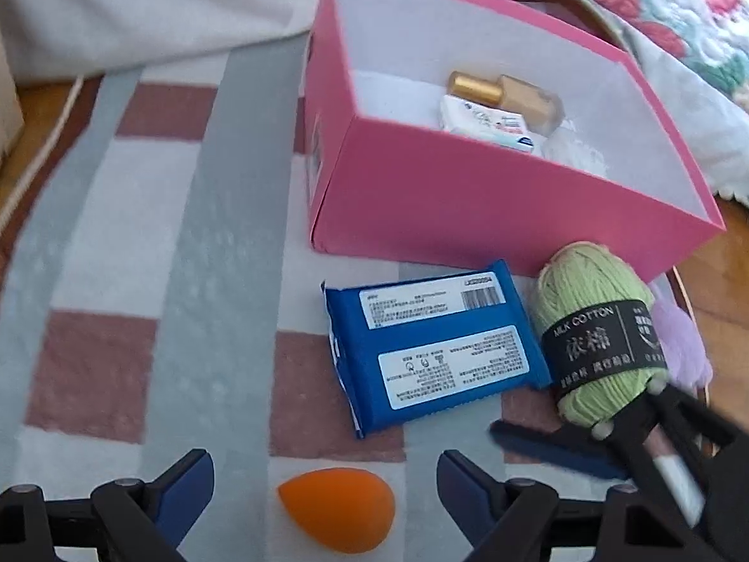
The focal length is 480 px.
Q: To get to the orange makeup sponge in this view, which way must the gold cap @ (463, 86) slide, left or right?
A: Left.
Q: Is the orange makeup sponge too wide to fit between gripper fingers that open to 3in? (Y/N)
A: N.
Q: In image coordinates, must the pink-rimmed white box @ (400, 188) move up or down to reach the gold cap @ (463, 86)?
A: Up.
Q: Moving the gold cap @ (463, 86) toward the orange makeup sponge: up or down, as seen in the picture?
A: Down.
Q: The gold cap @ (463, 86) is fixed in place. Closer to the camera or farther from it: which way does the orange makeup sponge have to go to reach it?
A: Farther.
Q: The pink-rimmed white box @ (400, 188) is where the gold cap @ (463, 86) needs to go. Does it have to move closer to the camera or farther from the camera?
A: Closer.
